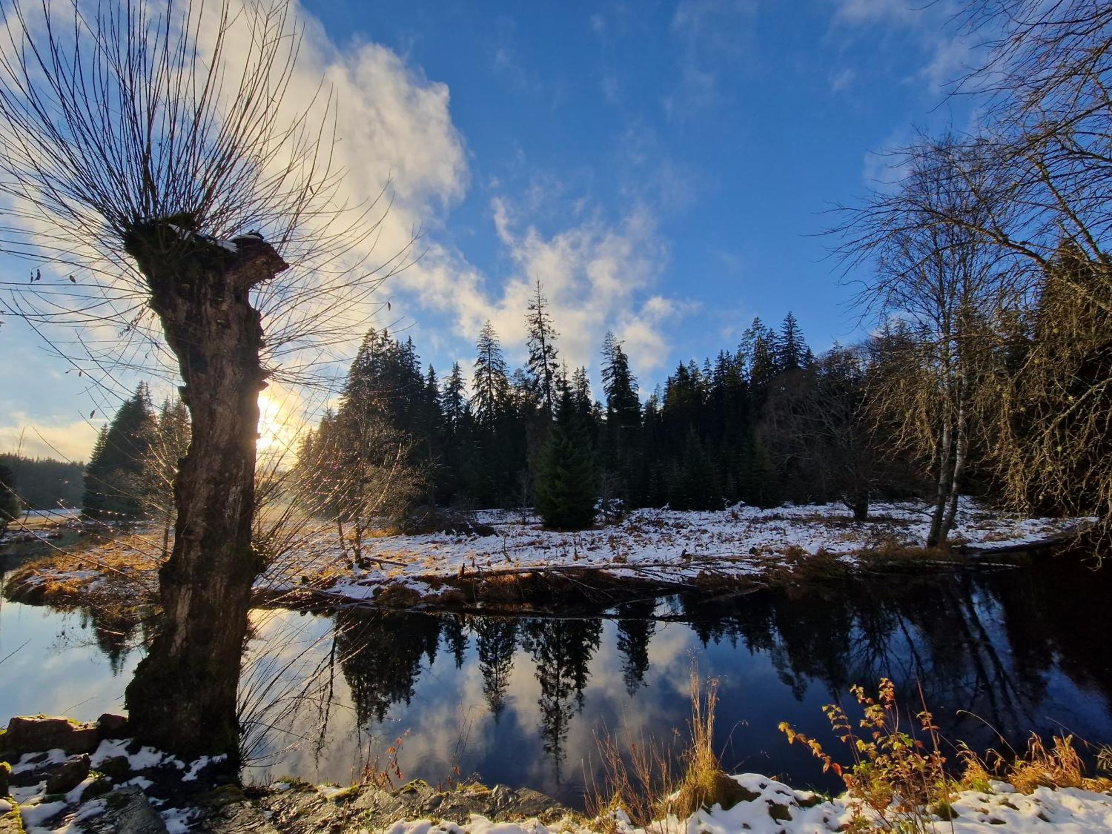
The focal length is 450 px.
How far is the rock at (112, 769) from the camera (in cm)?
313.9
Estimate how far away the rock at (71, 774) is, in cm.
295.1
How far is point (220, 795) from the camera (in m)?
3.146
